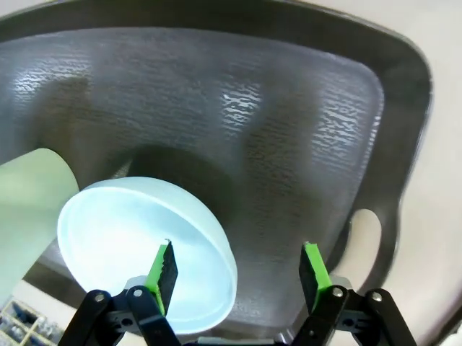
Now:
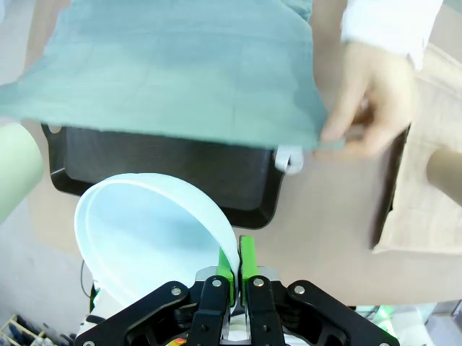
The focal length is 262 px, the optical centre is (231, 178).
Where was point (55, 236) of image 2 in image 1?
[22, 296]
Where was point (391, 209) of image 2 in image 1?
[455, 329]
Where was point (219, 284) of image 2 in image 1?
on the gripper
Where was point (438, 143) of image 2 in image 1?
out of view
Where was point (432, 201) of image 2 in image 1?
out of view
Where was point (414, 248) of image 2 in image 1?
out of view
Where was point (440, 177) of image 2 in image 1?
out of view
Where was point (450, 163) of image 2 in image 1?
out of view
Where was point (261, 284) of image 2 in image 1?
on the gripper
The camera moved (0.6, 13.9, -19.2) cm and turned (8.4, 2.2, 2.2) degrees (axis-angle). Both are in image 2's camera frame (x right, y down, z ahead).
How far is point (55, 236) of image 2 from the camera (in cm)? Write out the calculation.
In image 1: (22, 296)
Lens distortion: too large to triangulate
Estimated depth ≈ 46.0 cm
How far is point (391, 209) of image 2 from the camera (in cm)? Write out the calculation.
In image 1: (455, 329)
Lens distortion: too large to triangulate
Estimated depth ≈ 35.2 cm
